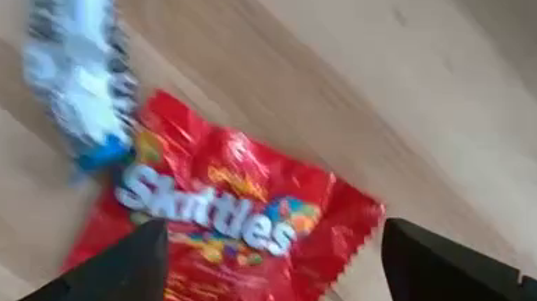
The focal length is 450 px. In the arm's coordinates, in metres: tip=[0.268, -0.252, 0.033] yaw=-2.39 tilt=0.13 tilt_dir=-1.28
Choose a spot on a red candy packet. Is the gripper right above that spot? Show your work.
Red candy packet: at (272, 223)
Spot straight below the gripper: (264, 188)
Offset right in the picture ≈ 0.003 m
Offset up in the picture ≈ -0.011 m
Picture right, in the arm's axes = (cos(yaw), sin(yaw)) = (cos(-2.39), sin(-2.39)) = (-0.731, -0.683)
Picture up, in the arm's axes = (-sin(yaw), cos(yaw)) = (0.683, -0.731)
Move = offset right * picture right + offset up * picture up = 0.003 * (-0.731, -0.683) + (-0.011) * (0.683, -0.731) = (-0.010, 0.006) m
Target = tip + move = (0.268, -0.252) + (-0.010, 0.006) = (0.258, -0.246) m
Distance to move = sqrt((-0.010)^2 + 0.006^2) = 0.012 m
Lined up (within 0.02 m)? 0.012 < 0.02, so yes
